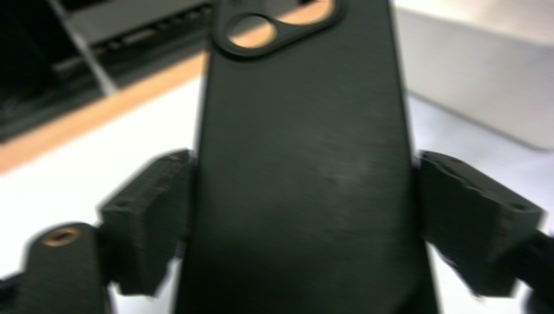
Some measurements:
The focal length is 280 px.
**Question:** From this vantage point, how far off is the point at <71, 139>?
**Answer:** ~14.7 inches.

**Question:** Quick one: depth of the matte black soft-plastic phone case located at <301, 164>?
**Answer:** ~3.9 inches.

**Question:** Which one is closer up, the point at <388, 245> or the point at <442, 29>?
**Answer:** The point at <388, 245>.

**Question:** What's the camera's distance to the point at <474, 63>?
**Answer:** ~10.3 inches.

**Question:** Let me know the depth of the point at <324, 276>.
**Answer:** ~3.4 inches.

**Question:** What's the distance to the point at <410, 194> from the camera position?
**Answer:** ~3.7 inches.

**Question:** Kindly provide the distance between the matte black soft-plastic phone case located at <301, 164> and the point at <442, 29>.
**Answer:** ~10.0 inches.

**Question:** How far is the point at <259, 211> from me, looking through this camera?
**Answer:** ~3.7 inches.

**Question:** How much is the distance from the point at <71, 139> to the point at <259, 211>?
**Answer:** ~15.3 inches.

